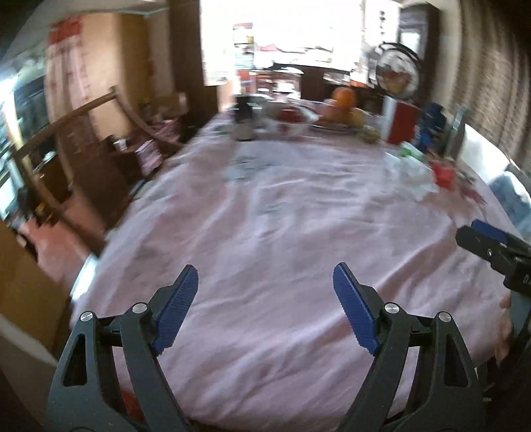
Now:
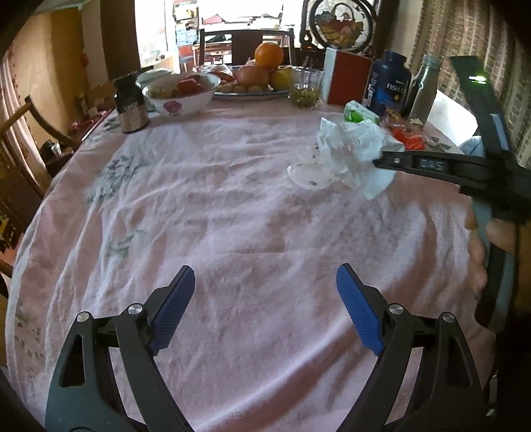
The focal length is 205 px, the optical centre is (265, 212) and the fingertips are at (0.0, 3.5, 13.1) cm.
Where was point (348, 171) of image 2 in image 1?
[404, 185]
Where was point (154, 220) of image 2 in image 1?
[293, 198]
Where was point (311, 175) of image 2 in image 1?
[381, 188]
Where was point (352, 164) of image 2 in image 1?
[409, 182]
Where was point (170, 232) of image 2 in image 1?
[306, 206]
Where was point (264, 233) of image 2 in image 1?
[362, 213]
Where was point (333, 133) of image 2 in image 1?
[400, 163]
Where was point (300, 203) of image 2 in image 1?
[378, 201]
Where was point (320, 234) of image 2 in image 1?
[391, 218]
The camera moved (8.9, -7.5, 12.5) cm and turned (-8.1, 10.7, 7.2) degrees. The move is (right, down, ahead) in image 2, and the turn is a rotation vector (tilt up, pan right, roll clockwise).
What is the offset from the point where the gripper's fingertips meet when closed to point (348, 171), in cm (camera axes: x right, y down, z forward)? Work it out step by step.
In image 1: (404, 185)
Lens distortion: too large to triangulate
Estimated depth ≈ 19.9 cm
Right of the camera ≈ 8.6 cm
Down from the camera ≈ -4.2 cm
Offset = (right, down, depth) - fingertips = (8.6, -4.2, 19.9) - (0.0, 3.5, 13.1) = (8.6, -7.7, 6.8) cm
Between the fingers? no
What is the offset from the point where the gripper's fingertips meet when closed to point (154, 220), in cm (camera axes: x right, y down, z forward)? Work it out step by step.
In image 1: (293, 198)
Lens distortion: too large to triangulate
Estimated depth ≈ 18.4 cm
Right of the camera ≈ -11.3 cm
Down from the camera ≈ 0.8 cm
Offset = (right, down, depth) - fingertips = (-11.3, 0.8, 18.4) - (0.0, 3.5, 13.1) = (-11.3, -2.7, 5.3) cm
Between the fingers? no
